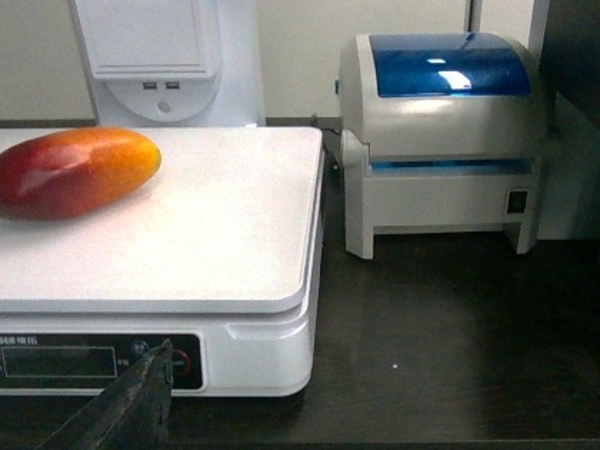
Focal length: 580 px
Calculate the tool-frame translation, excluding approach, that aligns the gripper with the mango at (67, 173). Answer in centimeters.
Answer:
left 19.6 cm and down 8.7 cm
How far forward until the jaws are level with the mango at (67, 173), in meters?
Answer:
0.269 m
